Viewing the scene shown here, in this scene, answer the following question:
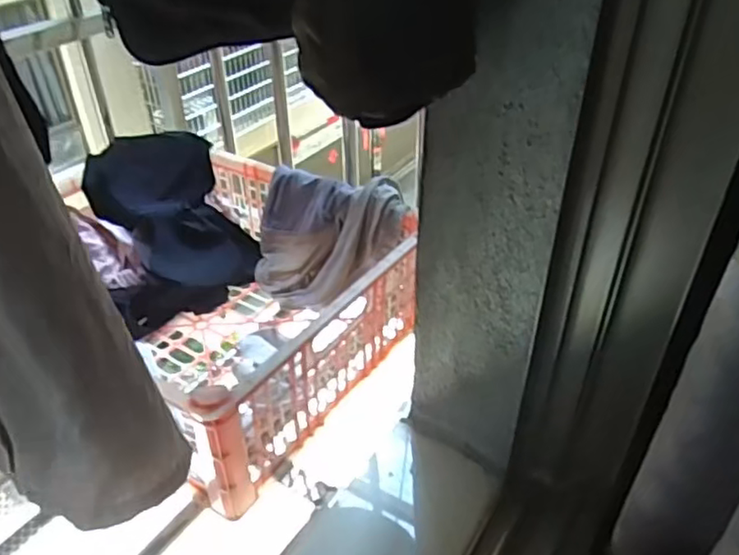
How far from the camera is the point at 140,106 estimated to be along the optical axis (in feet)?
4.415

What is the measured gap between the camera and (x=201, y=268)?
32.13 inches

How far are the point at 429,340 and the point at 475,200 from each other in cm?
15.2

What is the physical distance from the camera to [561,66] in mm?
358

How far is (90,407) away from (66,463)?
4.5 cm

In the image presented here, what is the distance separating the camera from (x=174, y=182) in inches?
33.36

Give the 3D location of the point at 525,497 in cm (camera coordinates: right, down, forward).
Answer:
(13.2, 18.5, 52.4)

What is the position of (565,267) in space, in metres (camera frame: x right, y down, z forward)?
(0.129, -0.007, 0.411)

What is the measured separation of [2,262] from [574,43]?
11.92 inches

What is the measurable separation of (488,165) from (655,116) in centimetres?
11.8

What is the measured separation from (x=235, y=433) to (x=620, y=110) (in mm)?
373

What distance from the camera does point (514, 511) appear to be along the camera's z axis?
515mm

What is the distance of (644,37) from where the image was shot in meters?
0.318

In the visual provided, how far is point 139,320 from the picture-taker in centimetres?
74.9

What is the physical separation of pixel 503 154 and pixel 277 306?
450mm

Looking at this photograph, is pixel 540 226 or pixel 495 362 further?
pixel 495 362

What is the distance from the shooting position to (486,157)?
422 millimetres

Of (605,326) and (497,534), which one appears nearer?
(605,326)

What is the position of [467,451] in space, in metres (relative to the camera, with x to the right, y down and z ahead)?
(0.090, 0.160, 0.572)

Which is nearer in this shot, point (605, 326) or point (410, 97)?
point (410, 97)

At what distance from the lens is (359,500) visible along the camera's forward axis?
21.57 inches

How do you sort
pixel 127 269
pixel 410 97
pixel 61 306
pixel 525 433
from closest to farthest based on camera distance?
1. pixel 61 306
2. pixel 410 97
3. pixel 525 433
4. pixel 127 269

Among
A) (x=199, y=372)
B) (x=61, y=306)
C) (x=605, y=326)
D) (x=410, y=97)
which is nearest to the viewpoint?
(x=61, y=306)
